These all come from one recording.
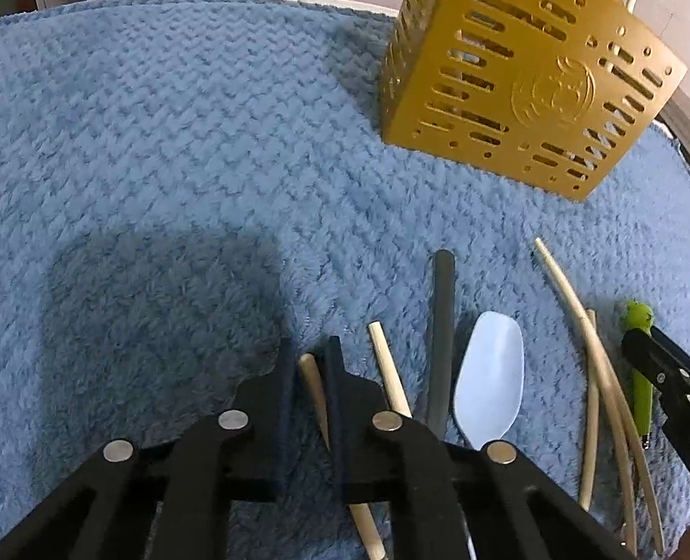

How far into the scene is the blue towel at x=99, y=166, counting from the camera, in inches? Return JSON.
{"estimate_in": 5.6}
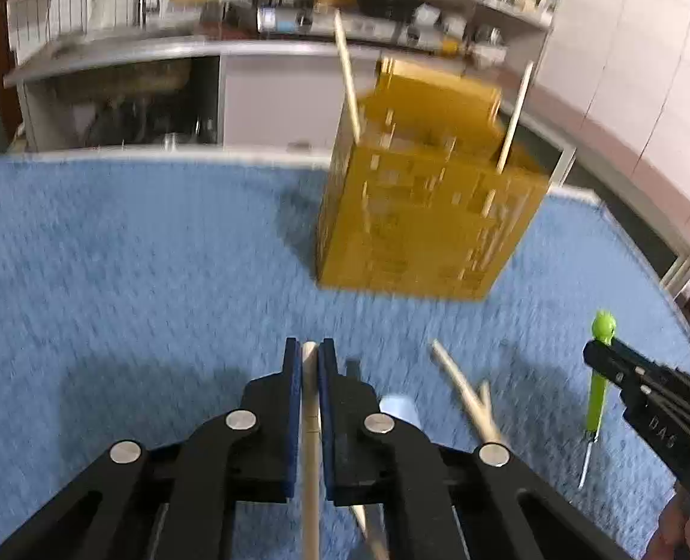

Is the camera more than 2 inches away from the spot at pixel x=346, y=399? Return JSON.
{"estimate": true}
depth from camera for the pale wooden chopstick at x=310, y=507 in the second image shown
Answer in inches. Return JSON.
{"estimate_in": 3.9}
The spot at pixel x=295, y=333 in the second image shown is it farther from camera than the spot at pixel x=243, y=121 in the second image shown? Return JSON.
{"estimate": false}
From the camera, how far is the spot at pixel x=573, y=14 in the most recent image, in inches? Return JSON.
{"estimate_in": 44.0}
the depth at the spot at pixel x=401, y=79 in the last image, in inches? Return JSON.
{"estimate_in": 9.5}
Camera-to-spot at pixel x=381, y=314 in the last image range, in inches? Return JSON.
{"estimate_in": 11.3}
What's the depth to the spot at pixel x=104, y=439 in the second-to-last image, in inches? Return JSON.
{"estimate_in": 3.9}
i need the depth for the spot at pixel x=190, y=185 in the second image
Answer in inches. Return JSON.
{"estimate_in": 13.5}
